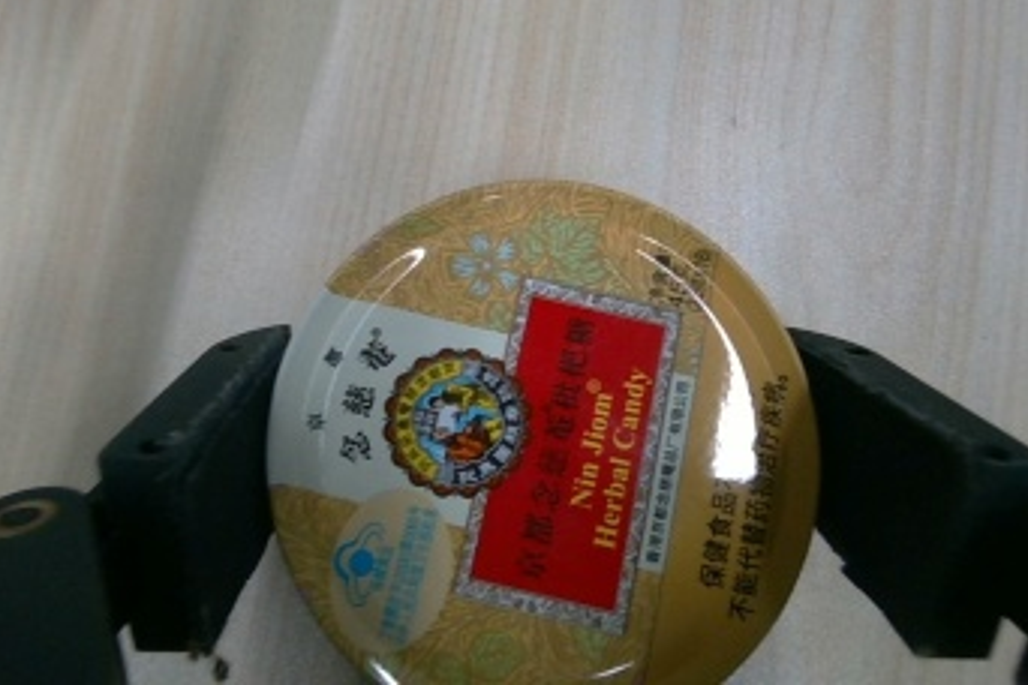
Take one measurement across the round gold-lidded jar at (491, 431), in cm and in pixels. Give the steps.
Real size: about 6.1 cm
Endpoints: (272, 431), (813, 431)
Apparent size = 813 - 272 = 541 px
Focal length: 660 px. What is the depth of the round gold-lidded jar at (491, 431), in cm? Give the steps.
Depth = focal length * real size / apparent size = 660 * 6.1 / 541 = 7.4 cm
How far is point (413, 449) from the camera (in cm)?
8.3
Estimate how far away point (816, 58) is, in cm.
11.9
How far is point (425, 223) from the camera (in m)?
0.076
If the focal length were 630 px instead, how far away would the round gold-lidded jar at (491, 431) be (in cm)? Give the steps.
Depth = focal length * real size / apparent size = 630 * 6.1 / 541 = 7.1 cm
